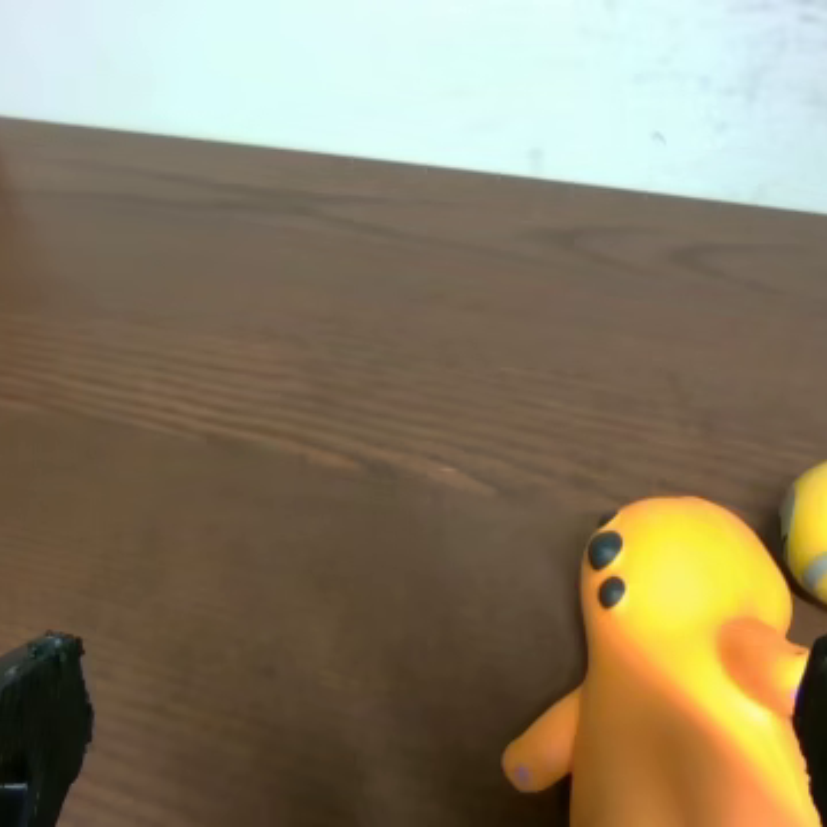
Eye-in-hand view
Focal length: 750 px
offset from gripper axis to the orange toy at (669, 733)	6.1 centimetres right; 8.3 centimetres down
remaining gripper advance to the orange toy at (669, 733)	6.3 centimetres
